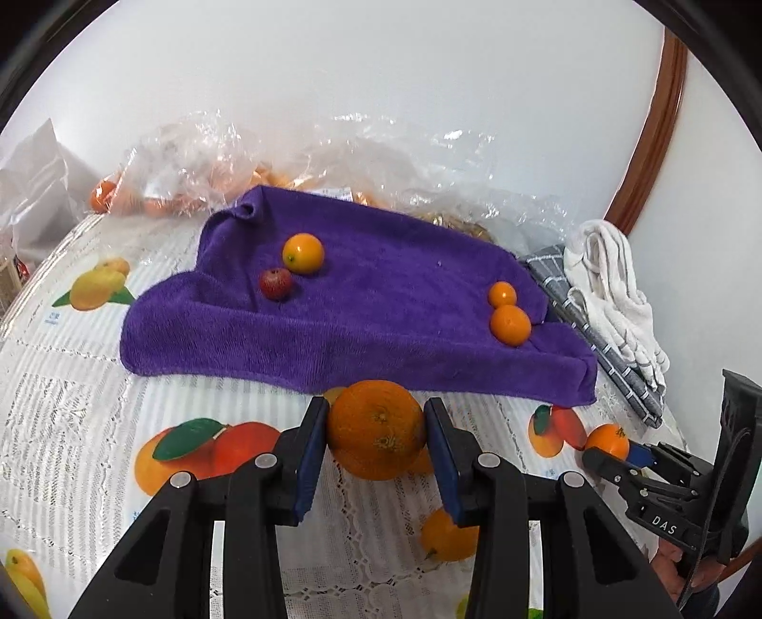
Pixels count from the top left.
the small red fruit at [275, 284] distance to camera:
7 in
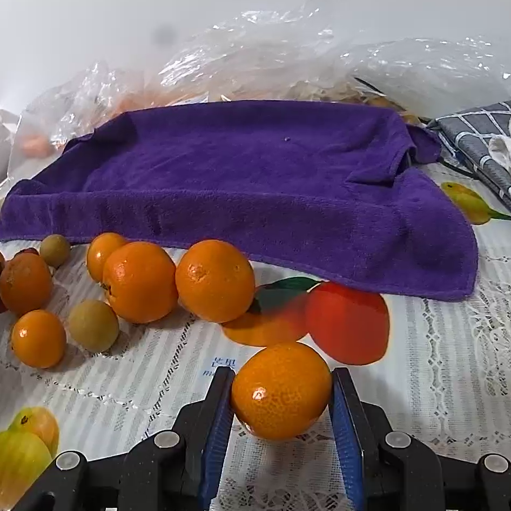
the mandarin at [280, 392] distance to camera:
4 in
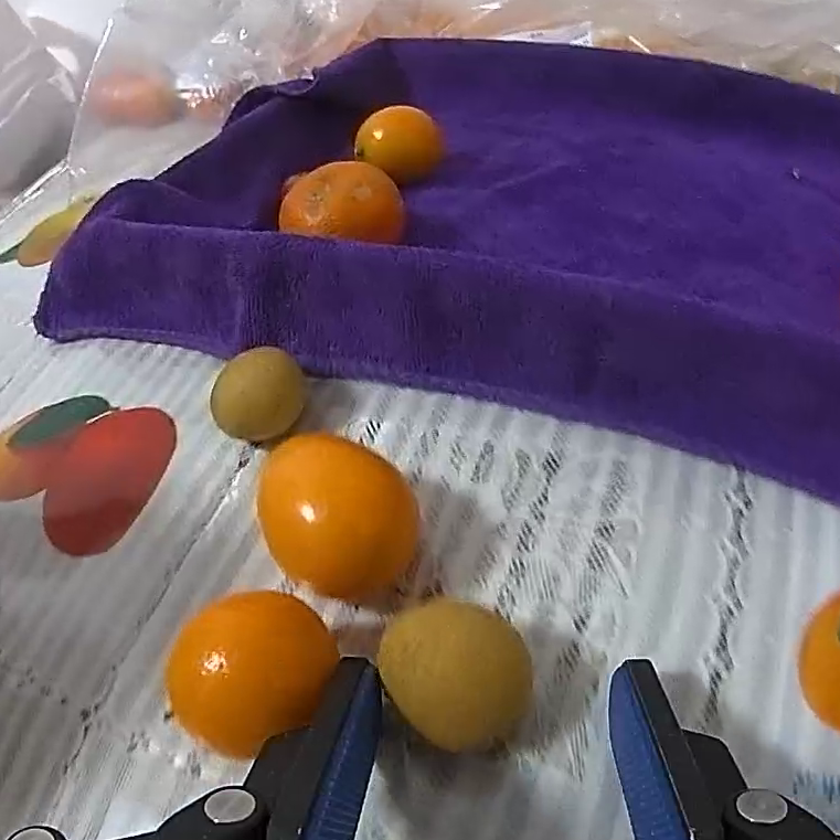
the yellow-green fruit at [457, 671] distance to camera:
4 in
